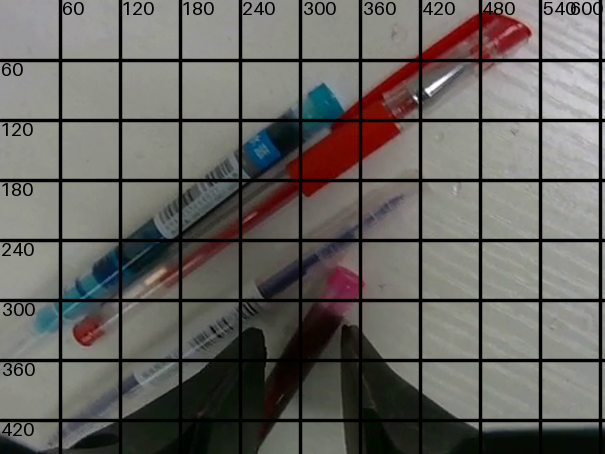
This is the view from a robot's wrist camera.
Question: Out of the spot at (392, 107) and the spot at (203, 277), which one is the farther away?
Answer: the spot at (203, 277)

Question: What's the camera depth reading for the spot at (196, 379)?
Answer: 10.2 cm

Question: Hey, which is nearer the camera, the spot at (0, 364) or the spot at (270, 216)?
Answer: the spot at (270, 216)

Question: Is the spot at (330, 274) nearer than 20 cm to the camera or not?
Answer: yep

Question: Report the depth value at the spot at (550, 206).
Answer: 13.3 cm

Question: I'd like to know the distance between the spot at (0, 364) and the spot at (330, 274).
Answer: 11.6 cm

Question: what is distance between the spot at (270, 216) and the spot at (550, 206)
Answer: 7.3 cm

